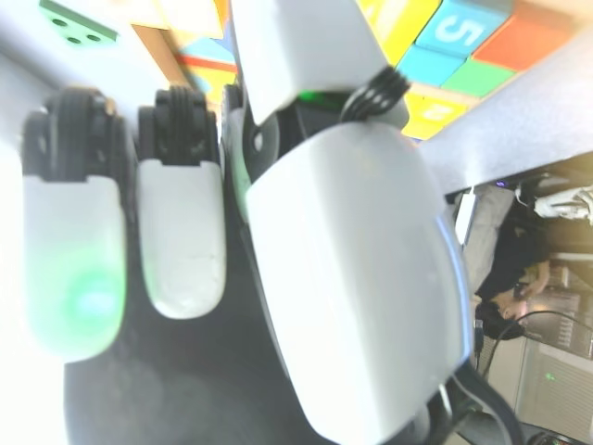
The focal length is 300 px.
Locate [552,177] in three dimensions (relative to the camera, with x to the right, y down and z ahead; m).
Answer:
(0.942, -0.228, 1.042)

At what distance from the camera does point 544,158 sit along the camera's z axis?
1.146 feet

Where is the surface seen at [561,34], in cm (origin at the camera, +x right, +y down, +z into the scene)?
(12.0, -9.3, 12.4)

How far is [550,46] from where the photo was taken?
0.426 ft

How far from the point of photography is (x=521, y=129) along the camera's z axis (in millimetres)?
288

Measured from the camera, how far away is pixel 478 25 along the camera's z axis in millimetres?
127

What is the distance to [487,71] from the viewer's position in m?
0.157

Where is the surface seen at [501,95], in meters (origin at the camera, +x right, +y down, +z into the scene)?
(0.169, -0.119, 0.235)

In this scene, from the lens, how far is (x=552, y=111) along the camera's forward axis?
0.246 m

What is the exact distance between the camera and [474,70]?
15.8 centimetres

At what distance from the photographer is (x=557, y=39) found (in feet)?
0.412

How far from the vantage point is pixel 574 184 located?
961 millimetres

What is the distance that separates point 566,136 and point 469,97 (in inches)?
7.67
